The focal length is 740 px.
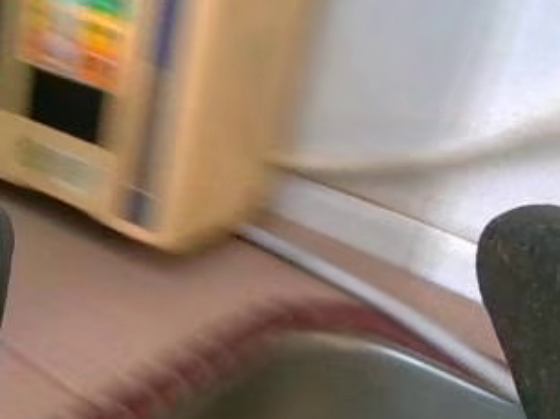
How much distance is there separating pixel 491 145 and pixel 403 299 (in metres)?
0.106

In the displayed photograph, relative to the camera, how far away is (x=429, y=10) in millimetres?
466

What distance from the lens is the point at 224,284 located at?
0.425 meters

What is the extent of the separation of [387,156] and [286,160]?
7.1 cm

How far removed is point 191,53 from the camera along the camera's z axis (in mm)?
359

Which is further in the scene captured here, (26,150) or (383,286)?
(383,286)

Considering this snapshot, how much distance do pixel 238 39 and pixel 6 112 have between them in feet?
0.471

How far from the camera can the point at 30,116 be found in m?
0.403

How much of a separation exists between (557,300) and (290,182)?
442mm

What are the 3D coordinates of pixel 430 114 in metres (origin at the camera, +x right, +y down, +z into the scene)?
(0.093, -0.060, 0.477)

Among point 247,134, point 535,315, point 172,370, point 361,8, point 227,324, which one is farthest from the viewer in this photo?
point 361,8

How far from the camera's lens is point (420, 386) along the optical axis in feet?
1.375

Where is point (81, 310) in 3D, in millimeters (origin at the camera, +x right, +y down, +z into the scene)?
(-100, 50, 361)

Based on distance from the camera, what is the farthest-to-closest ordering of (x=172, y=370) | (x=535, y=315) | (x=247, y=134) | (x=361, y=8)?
(x=361, y=8), (x=247, y=134), (x=172, y=370), (x=535, y=315)

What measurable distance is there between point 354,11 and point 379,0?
18 millimetres

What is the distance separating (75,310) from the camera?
359 millimetres

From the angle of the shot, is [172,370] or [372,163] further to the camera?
[372,163]

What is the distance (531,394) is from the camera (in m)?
0.095

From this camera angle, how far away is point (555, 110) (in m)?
0.445

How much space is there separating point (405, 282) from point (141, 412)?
0.227 meters

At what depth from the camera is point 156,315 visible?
377mm

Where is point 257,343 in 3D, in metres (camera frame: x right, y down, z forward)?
(-0.013, 0.070, 0.393)
